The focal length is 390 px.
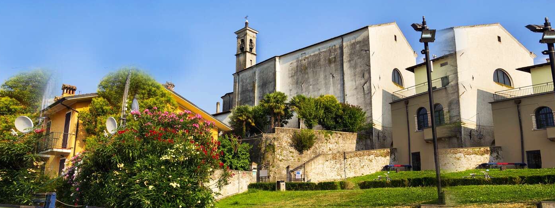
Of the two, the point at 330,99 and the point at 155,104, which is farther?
the point at 330,99

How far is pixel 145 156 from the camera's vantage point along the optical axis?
1208 centimetres

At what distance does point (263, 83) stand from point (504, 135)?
3192 cm

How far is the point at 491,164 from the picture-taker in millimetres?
27258

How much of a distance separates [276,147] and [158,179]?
2151 centimetres

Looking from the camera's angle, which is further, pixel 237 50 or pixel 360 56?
pixel 237 50

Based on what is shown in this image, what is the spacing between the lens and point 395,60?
4599 centimetres

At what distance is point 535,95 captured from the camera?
27.6 metres

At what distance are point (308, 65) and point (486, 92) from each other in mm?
29311

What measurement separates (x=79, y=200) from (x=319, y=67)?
3770 cm

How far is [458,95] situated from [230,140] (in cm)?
2400

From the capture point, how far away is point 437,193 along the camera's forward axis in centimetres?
1497

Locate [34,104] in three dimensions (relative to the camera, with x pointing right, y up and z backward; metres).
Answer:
(-9.14, -0.01, -14.08)

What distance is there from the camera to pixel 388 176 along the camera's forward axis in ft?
83.7

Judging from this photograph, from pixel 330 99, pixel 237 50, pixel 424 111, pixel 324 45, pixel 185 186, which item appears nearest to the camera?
pixel 185 186

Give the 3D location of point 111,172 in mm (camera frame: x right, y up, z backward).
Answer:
(-5388, -2204, -12220)

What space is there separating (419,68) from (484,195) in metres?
25.3

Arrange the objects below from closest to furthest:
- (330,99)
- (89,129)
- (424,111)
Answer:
(89,129) < (424,111) < (330,99)

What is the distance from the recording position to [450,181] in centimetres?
1800

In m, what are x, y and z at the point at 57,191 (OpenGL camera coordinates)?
(-9.55, -3.80, -16.21)

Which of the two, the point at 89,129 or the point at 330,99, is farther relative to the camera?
the point at 330,99

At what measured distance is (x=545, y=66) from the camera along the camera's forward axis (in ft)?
103

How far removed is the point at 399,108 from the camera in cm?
3430
